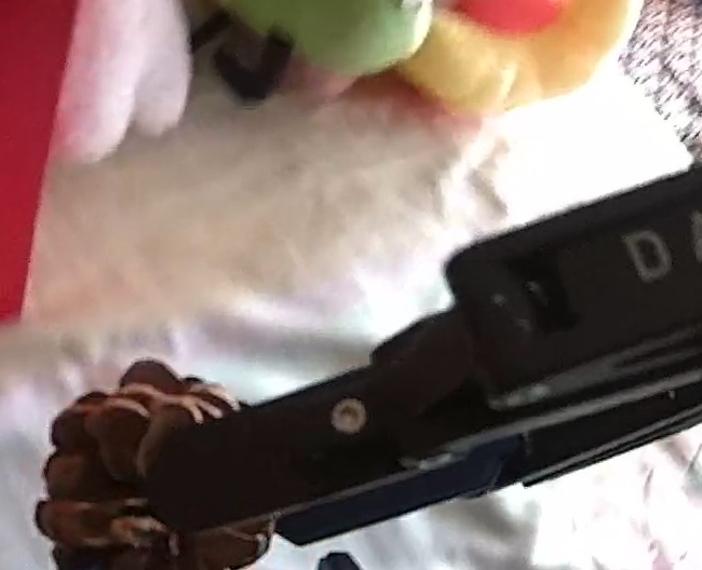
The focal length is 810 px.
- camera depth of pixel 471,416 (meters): 0.113
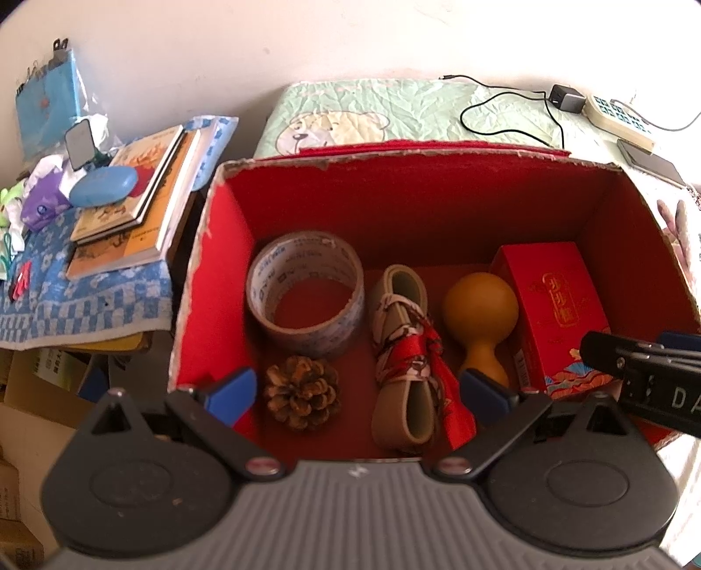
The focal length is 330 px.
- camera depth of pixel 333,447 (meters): 0.212
